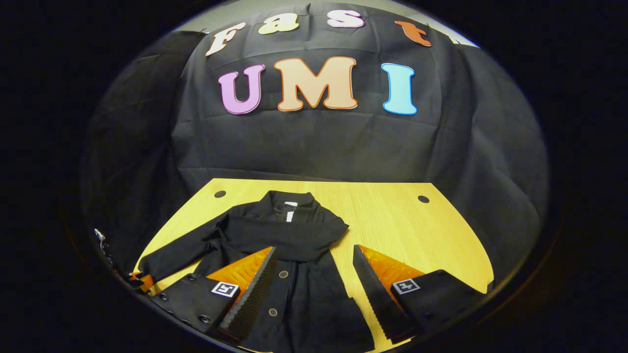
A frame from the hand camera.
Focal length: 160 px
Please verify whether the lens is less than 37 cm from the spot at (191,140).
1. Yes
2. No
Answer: 2.
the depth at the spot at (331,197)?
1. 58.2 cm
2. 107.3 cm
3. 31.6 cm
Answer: 1.
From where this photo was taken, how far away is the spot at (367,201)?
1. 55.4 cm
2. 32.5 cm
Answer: 1.
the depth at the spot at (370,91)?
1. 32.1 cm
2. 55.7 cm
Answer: 2.
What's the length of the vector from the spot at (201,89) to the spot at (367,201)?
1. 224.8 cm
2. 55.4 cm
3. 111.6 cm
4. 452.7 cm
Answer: 3.
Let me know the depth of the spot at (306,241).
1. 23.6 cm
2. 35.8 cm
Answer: 2.
